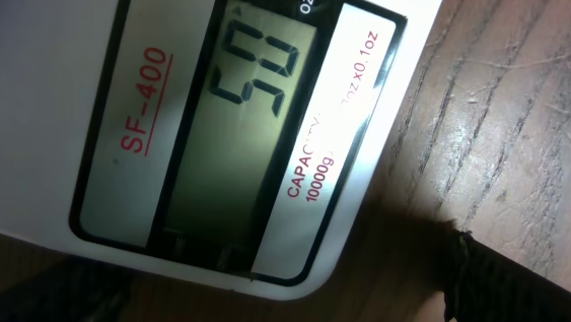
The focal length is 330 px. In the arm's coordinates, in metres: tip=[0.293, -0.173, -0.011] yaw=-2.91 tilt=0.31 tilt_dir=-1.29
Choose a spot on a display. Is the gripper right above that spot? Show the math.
Display: pixel (264, 41)
Going straight down, the gripper lands at: (286, 256)
Offset right in the picture ≈ -0.005 m
Offset up in the picture ≈ 0.058 m
Picture right, in the arm's axes = (cos(yaw), sin(yaw)) = (cos(-2.91), sin(-2.91)) = (-0.973, -0.230)
Picture up, in the arm's axes = (-sin(yaw), cos(yaw)) = (0.230, -0.973)
Move = offset right * picture right + offset up * picture up = -0.005 * (-0.973, -0.230) + 0.058 * (0.230, -0.973) = (0.018, -0.055) m
Target = tip + move = (0.293, -0.173) + (0.018, -0.055) = (0.311, -0.228) m
Length of the move = sqrt(0.018^2 + (-0.055)^2) = 0.058 m
Lined up (within 0.02 m)? 0.058 >= 0.02, so no
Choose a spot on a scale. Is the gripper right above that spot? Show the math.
Scale: pixel (188, 81)
Going straight down, the gripper lands at: (286, 256)
Offset right in the picture ≈ -0.021 m
Offset up in the picture ≈ 0.049 m
Picture right, in the arm's axes = (cos(yaw), sin(yaw)) = (cos(-2.91), sin(-2.91)) = (-0.973, -0.230)
Picture up, in the arm's axes = (-sin(yaw), cos(yaw)) = (0.230, -0.973)
Move = offset right * picture right + offset up * picture up = -0.021 * (-0.973, -0.230) + 0.049 * (0.230, -0.973) = (0.032, -0.043) m
Target = tip + move = (0.293, -0.173) + (0.032, -0.043) = (0.325, -0.216) m
Length of the move = sqrt(0.032^2 + (-0.043)^2) = 0.054 m
Lined up (within 0.02 m)? 0.054 >= 0.02, so no
